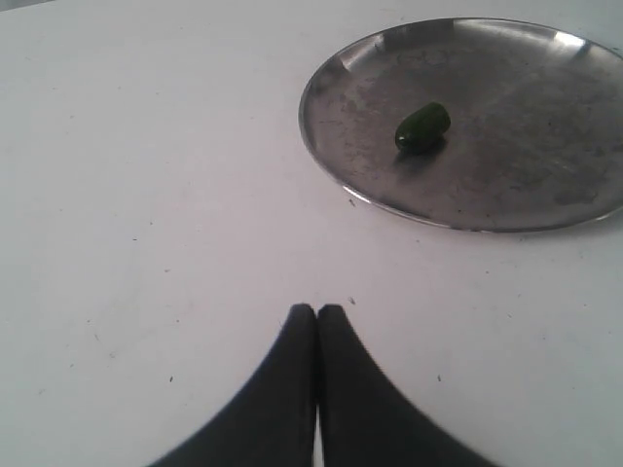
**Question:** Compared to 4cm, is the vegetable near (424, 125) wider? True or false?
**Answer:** False

